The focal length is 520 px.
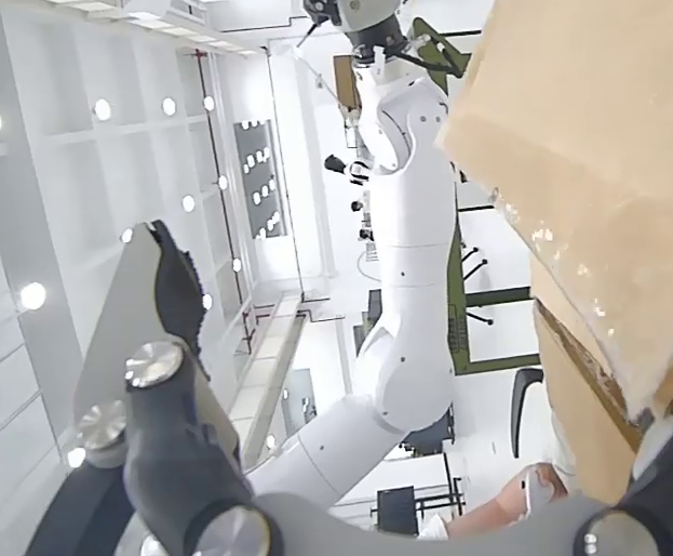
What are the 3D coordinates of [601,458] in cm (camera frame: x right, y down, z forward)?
(14.9, 10.6, 28.7)

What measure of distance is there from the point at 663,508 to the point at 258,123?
7897mm

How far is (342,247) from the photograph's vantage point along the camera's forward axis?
288.03 inches

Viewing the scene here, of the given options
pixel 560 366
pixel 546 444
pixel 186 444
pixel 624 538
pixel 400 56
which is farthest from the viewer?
pixel 546 444

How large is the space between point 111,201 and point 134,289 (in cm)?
681.8

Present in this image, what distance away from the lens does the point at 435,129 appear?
1.768 feet

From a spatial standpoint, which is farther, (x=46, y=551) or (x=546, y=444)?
(x=546, y=444)

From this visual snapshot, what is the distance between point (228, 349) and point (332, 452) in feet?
24.364

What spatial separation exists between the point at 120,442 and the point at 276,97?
25.087 ft

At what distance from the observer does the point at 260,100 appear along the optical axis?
7454mm

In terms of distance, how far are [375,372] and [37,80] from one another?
612.8cm

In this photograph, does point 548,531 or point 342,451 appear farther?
point 342,451

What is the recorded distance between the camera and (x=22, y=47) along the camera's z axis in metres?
5.315

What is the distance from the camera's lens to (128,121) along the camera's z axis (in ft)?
21.808

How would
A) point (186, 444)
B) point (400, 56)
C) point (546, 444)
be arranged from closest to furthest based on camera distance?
point (186, 444) < point (400, 56) < point (546, 444)

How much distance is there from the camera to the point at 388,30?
499 mm

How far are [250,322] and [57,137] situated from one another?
351.0 centimetres

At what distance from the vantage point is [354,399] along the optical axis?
2.070 ft

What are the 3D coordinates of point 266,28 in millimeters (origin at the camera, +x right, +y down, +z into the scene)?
(-1062, -3474, 7145)

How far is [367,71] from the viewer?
0.527 metres

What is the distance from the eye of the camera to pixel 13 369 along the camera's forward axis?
5465mm

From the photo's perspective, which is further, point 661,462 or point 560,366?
point 560,366

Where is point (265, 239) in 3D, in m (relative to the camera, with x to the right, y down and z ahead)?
(-1.043, -0.558, 7.808)
